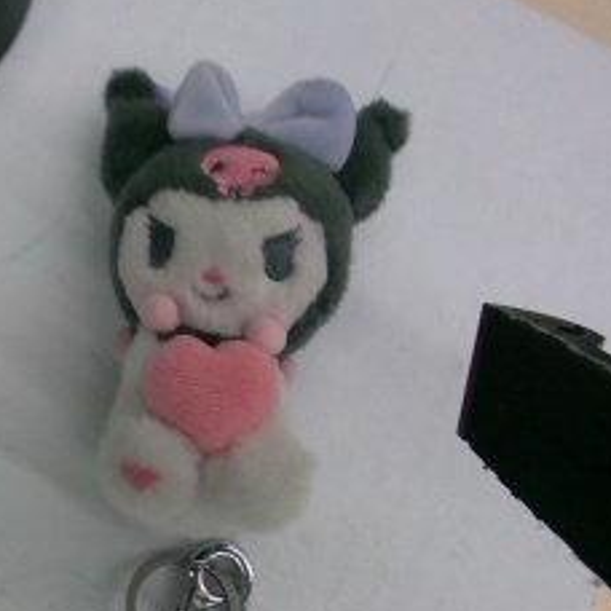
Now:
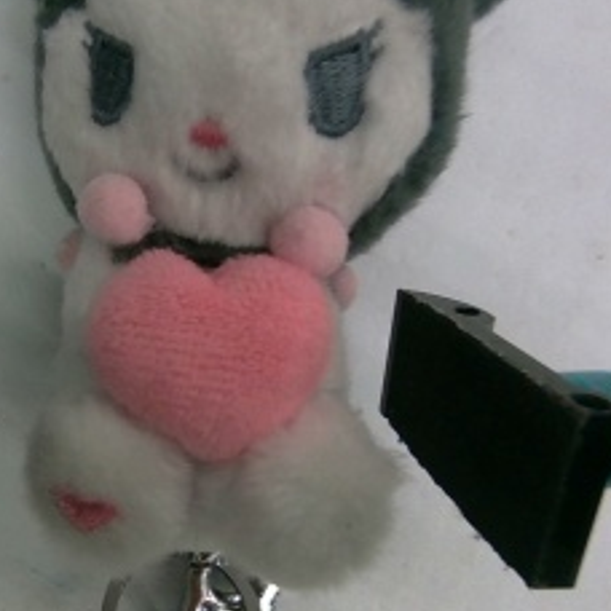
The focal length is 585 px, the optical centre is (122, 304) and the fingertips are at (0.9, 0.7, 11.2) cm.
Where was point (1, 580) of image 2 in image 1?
[51, 579]
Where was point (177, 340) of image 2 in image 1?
[196, 379]
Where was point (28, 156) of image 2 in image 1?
[90, 282]
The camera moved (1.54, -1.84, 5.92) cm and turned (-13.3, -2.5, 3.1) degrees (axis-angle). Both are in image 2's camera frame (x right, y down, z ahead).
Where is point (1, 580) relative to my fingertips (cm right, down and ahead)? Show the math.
In image 1: (51, 579)
Lens distortion: small
Corrected for the turn = (51, 579) rotated by (13.3, 2.5, -3.1) degrees = (92, 429)
Shift in y = 429 - 580 = -151 px
Pixels from centre = 429 - 304 = 125 px
Depth = (focal length · move down - pixels from centre · move ahead) / shift = (585 · (-1.84) - 125 · 5.92) / (-151) = (-1076.4 - 740) / (-151) = -1816.4 / (-151) = 12.0 cm
Right of the camera = (x - centre x) · depth / focal length = (1 - 122) · 12.0 / 585 = -2.5 cm
Down from the camera = (y - centre y) · depth / focal length = (580 - 304) · 12.0 / 585 = 5.7 cm
From the fingertips = (right, down, depth) - fingertips = (-2.5, 5.7, 12.0) - (0.9, 0.7, 11.2) = (-3.4, 5.0, 0.8) cm
Between the fingers? no
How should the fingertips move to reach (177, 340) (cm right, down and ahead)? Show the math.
In image 1: (196, 379)
Lens distortion: small
Corrected for the turn = (196, 379) rotated by (13.3, 2.5, -3.1) degrees = (222, 238)
Shift in y = 238 - 340 = -102 px
Pixels from centre = 238 - 304 = -66 px
Depth = (focal length · move down - pixels from centre · move ahead) / shift = (585 · (-1.84) - (-66) · 5.92) / (-102) = (-1076.4 - (-390.72)) / (-102) = -685.68 / (-102) = 6.7 cm
Right of the camera = (x - centre x) · depth / focal length = (177 - 122) · 6.7 / 585 = 0.6 cm
Down from the camera = (y - centre y) · depth / focal length = (340 - 304) · 6.7 / 585 = 0.4 cm
From the fingertips = (right, down, depth) - fingertips = (0.6, 0.4, 6.7) - (0.9, 0.7, 11.2) = (-0.3, -0.3, -4.5) cm
Between the fingers? maybe
